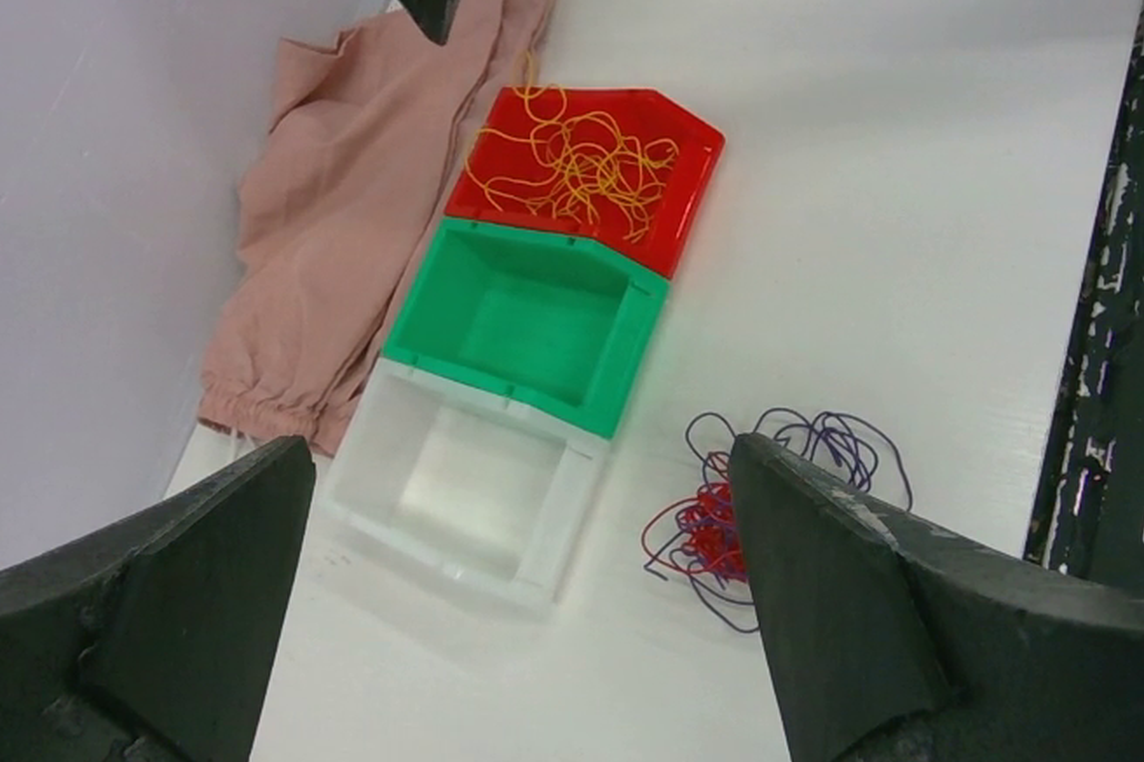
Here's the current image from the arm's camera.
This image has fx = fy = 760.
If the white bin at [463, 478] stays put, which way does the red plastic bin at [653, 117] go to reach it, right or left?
left

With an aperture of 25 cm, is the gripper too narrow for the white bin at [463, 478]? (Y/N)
N

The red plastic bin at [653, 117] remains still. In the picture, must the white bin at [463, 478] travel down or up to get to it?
up

